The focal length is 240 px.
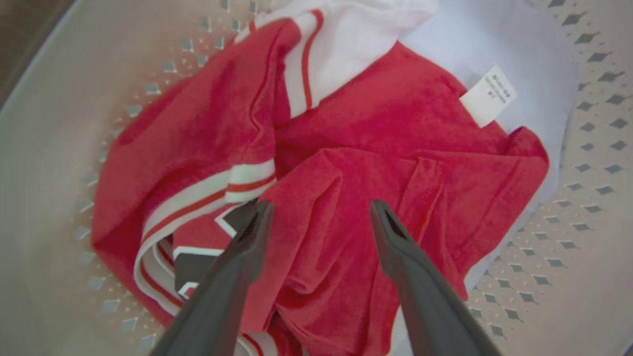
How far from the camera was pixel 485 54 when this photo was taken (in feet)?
0.486

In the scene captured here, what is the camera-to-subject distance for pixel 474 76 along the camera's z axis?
0.487 ft

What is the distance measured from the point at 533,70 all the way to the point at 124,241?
10.27 inches

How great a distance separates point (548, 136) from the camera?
0.152m

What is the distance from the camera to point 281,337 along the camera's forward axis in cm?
13.7

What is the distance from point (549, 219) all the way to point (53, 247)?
0.857 feet

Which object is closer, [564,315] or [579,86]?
[564,315]

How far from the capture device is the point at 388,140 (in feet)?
0.465

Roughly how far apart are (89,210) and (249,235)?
9.6cm

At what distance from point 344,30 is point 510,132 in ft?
0.397

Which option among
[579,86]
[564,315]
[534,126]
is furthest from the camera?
[534,126]

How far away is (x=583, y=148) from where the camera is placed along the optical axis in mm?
137

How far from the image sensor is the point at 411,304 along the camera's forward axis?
0.068 metres

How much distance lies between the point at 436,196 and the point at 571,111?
0.103 meters

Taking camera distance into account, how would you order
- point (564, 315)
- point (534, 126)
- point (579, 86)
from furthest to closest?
1. point (534, 126)
2. point (579, 86)
3. point (564, 315)

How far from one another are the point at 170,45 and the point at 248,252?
9.9 cm

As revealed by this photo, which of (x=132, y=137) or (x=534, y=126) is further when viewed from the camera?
(x=534, y=126)

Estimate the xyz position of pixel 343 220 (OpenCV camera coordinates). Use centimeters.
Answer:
(1.5, 1.8, 13.4)

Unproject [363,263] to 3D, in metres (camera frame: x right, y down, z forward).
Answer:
(0.027, 0.044, 0.140)

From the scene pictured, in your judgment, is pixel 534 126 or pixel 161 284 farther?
pixel 534 126

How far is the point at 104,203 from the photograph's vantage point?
117 millimetres

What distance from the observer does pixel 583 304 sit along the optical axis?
10.7 centimetres

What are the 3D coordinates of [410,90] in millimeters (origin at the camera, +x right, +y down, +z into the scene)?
(54, -56, 138)
